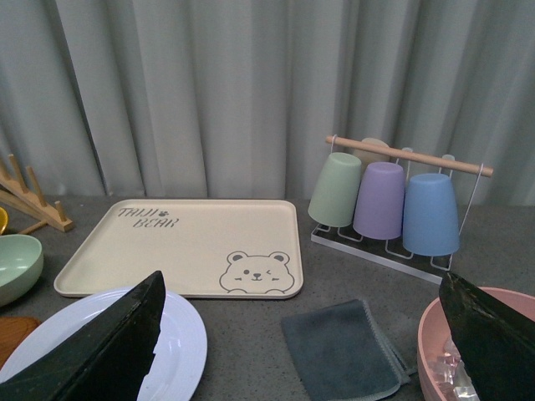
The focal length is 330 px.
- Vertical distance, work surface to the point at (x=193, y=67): 0.277 meters
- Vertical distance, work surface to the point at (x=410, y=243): 0.067 meters
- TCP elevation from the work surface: 0.295 meters
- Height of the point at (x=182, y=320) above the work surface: 0.027 meters
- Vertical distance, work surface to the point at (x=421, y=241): 0.078 meters
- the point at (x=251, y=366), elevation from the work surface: 0.000 meters
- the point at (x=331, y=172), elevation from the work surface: 0.144 meters
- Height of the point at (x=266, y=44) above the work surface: 0.316 meters
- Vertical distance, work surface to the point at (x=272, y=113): 0.191 meters
